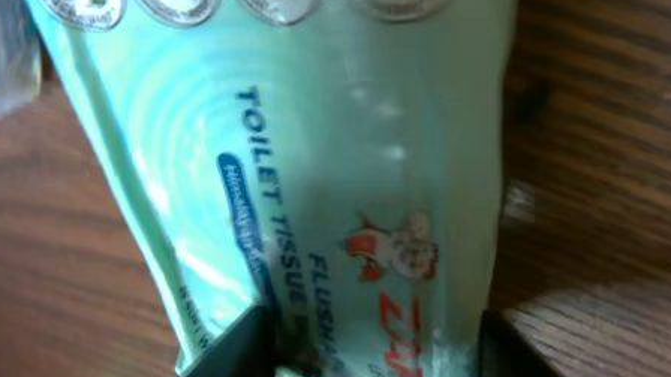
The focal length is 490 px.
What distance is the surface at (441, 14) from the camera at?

The depth at the surface at (441, 14) is 5.4 centimetres.

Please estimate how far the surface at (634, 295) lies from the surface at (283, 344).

The actual distance between the surface at (634, 295) and the surface at (283, 344) is close to 6.5 centimetres.

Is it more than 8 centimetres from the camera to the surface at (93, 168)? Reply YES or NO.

YES

